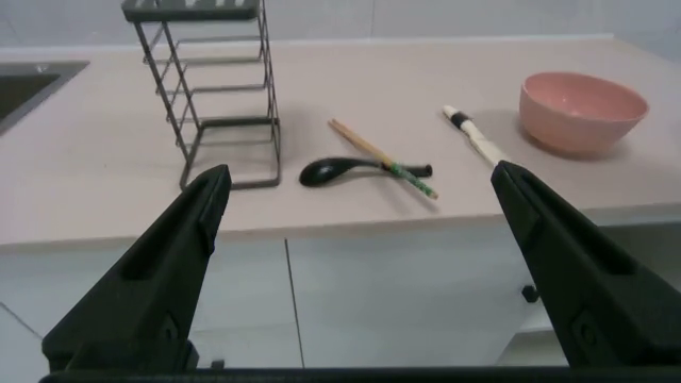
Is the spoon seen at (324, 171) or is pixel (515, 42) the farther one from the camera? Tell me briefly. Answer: It's pixel (515, 42).
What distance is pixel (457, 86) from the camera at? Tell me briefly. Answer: I'd estimate 634 mm.
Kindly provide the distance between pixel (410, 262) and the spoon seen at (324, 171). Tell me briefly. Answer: Best guess: 158 mm.
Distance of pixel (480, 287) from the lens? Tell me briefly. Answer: Around 499 mm.
